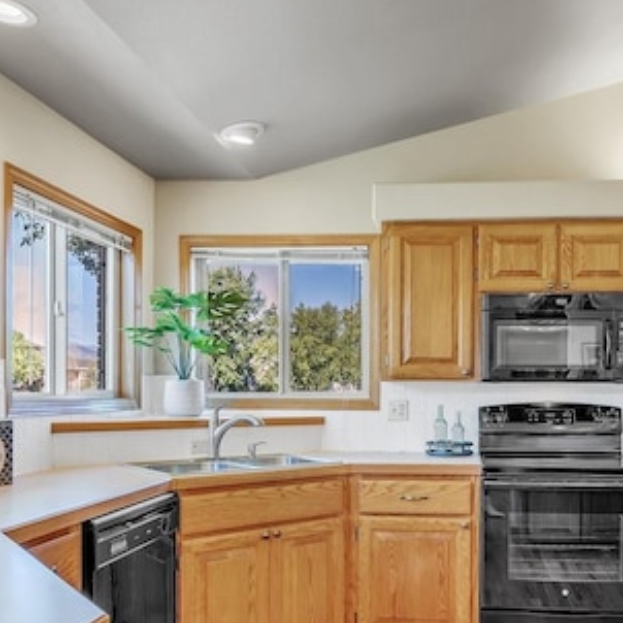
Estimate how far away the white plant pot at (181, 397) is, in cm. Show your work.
Edge pixels: (163, 397), (205, 397)
Real span ≈ 20.6 cm
Span in pixels = 205 - 163 = 42 px
Focal length ≈ 650 px
Depth = focal length · real span / span in pixels = 650 · 20.6 / 42 = 318.8 cm
